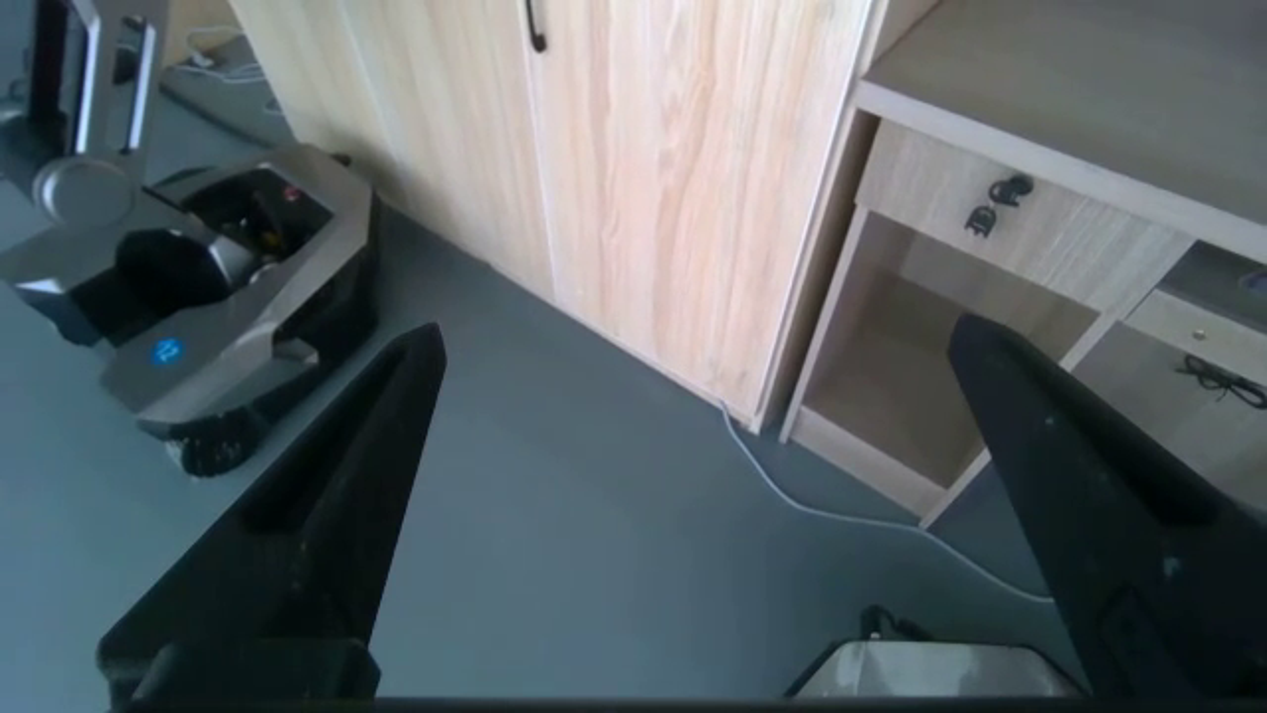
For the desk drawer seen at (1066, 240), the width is 10.3 centimeters.
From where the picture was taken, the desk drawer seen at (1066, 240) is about 64.9 centimeters away.
